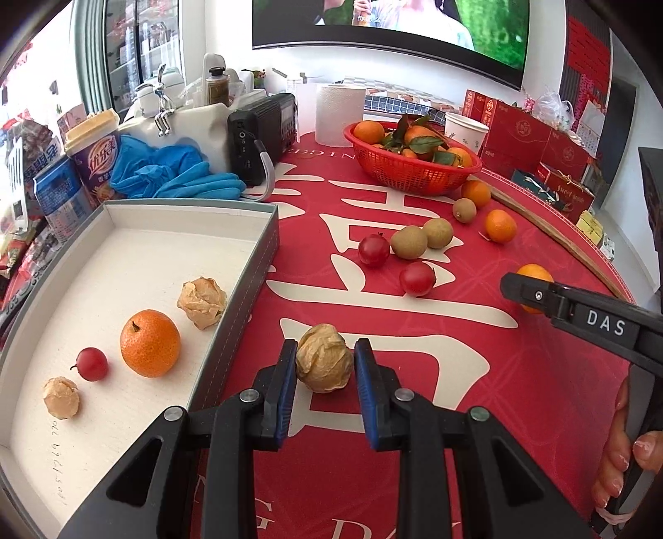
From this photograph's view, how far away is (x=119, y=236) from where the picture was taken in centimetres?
19.9

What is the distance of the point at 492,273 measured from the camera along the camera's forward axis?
0.186 metres

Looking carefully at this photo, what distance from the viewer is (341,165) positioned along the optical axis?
0.307 meters

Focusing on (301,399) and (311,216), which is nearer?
(301,399)

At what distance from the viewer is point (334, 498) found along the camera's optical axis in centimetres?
8.8

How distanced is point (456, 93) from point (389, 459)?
1979 millimetres

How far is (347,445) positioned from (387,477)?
27mm

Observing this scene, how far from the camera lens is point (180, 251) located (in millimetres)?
187

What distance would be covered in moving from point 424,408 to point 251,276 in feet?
0.365

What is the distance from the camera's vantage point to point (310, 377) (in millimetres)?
104

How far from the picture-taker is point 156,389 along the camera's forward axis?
114mm

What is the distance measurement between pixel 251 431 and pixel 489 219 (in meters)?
0.252

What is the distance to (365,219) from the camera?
225mm

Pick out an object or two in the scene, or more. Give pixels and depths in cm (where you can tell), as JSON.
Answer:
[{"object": "grey box", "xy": [232, 314], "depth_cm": 12.3}, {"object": "red basket", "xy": [410, 170], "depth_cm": 22.2}, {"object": "red tablecloth", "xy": [476, 365], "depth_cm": 13.3}, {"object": "papery husk fruit", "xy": [323, 358], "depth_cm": 10.3}, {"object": "small red fruit", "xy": [92, 364]}, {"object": "black radio", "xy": [260, 137], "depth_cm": 22.7}]

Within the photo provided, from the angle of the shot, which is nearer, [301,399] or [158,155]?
[301,399]

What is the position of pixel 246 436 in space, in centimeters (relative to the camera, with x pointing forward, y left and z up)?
(6.1, 2.3, -4.4)

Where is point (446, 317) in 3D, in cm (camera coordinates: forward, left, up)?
(15.7, -8.1, -2.3)
